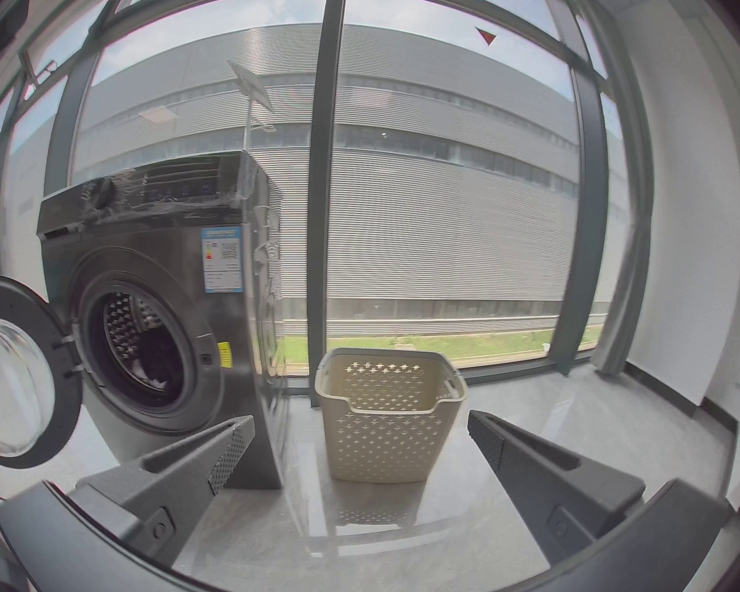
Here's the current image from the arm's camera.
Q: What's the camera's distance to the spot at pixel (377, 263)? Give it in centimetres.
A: ~93.9 cm.
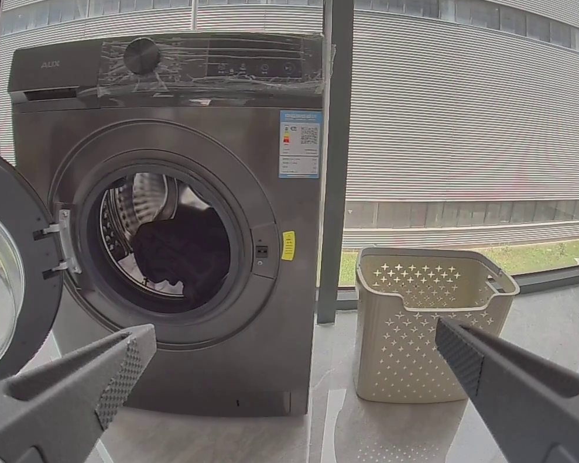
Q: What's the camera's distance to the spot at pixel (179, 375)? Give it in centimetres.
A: ~65.2 cm.
